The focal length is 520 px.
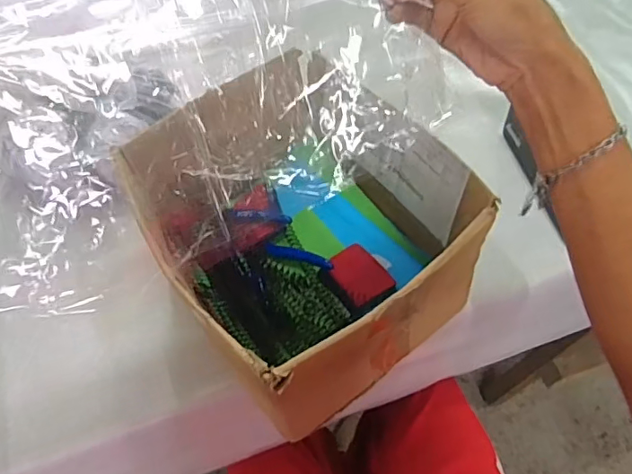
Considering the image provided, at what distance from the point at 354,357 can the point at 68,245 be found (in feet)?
1.14

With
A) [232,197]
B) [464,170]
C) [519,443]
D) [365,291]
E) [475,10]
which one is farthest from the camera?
[519,443]

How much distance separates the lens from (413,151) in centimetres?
51.6

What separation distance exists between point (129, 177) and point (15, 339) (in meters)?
0.22

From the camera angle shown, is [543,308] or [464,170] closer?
[464,170]

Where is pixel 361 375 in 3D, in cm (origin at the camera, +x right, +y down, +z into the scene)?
(4.0, 12.3, 46.7)

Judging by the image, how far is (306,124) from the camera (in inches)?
23.63

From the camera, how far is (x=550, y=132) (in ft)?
1.11

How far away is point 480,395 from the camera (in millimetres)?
1277

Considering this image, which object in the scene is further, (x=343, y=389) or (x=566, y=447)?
(x=566, y=447)

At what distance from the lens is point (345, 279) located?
54.3 cm

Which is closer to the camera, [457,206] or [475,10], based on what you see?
[475,10]

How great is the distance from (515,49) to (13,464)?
0.54 metres

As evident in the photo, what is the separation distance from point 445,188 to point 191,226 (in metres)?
0.27

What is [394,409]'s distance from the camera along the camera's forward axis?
741 millimetres

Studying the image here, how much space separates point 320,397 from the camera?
1.428ft

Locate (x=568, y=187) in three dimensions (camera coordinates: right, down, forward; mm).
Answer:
(164, -32, 344)

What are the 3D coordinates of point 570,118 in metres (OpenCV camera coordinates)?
(0.157, -0.073, 0.328)

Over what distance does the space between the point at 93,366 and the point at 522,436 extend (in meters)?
1.00

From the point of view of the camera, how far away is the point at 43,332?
544 mm

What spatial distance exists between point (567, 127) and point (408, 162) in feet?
0.68

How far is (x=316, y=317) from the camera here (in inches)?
20.42

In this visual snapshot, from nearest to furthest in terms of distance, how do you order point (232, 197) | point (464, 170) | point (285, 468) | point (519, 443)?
point (464, 170) < point (232, 197) < point (285, 468) < point (519, 443)
